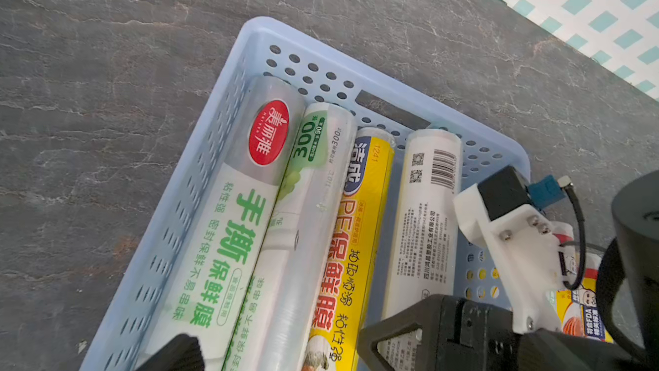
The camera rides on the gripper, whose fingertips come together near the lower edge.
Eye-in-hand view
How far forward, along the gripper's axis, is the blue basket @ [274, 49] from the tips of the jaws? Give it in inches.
Looking down the gripper's axis, the fingertips are behind the blue basket @ [274, 49] by 7.5 inches.
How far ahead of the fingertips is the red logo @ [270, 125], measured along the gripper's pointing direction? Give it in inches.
Only counting the approach direction, the red logo @ [270, 125] is forward of the fingertip plane by 6.7 inches.
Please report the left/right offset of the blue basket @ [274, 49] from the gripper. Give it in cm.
To be in line with the blue basket @ [274, 49], the fingertips should slide 5.9 centimeters to the left.
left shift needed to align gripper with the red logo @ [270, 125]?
yes
